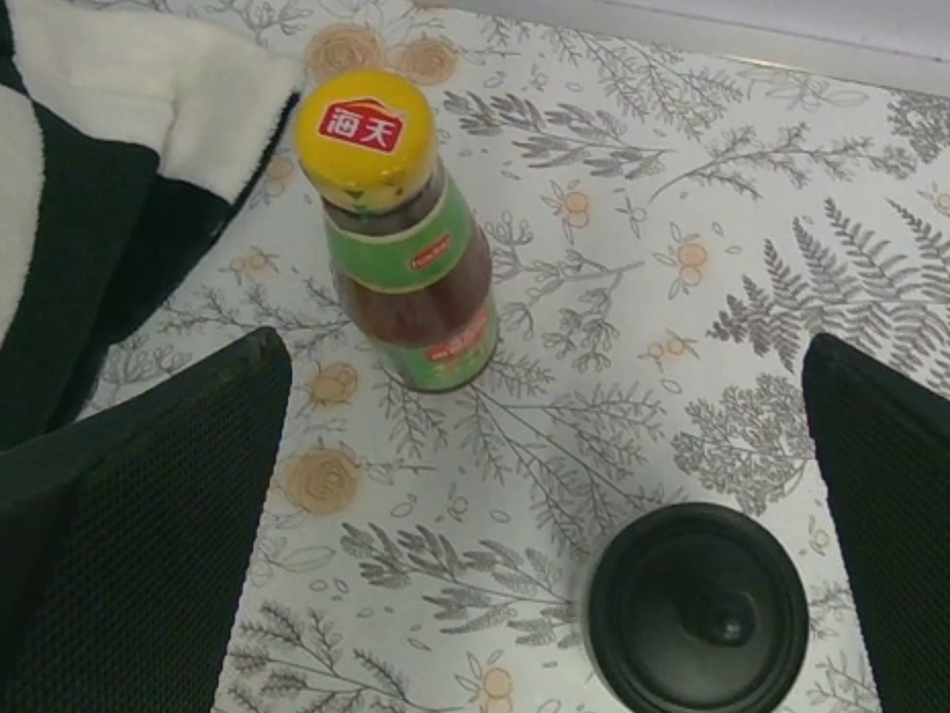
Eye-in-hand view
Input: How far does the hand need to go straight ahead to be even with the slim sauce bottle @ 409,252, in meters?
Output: About 0.068 meters.
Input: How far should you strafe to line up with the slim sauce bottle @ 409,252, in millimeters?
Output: Probably 39 millimeters left.
